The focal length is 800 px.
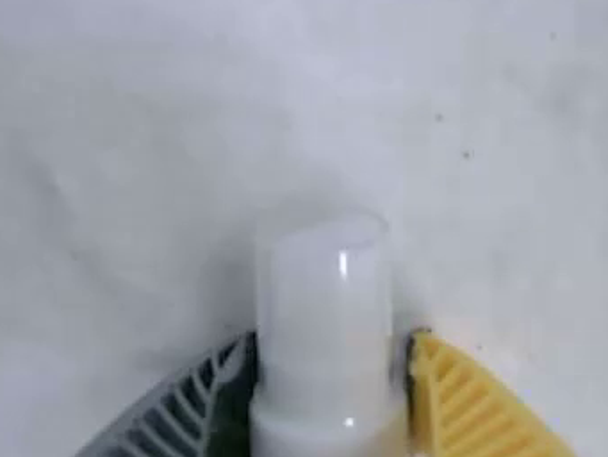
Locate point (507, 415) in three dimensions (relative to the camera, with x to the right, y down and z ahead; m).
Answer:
(0.027, 0.025, 0.107)

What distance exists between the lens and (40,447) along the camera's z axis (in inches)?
5.73

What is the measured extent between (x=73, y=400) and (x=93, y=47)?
61 millimetres

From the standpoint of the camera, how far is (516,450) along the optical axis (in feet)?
0.332

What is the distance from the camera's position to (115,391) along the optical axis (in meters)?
0.141

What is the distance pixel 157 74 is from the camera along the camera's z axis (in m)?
0.121

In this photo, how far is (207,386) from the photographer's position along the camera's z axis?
119 millimetres

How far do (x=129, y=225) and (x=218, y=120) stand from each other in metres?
0.023

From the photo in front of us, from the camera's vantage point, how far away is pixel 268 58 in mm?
119

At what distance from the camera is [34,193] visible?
128 mm

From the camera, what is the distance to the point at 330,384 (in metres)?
0.112

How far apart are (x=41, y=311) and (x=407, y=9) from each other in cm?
7.6

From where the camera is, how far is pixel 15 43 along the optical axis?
0.395ft

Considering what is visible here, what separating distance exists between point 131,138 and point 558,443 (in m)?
0.075

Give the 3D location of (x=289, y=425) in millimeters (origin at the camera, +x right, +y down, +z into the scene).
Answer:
(-2, 28, 114)

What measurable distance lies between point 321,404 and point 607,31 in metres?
0.068

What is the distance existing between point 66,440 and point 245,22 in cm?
8.0

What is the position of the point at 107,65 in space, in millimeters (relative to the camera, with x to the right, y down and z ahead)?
(-29, -24, 121)
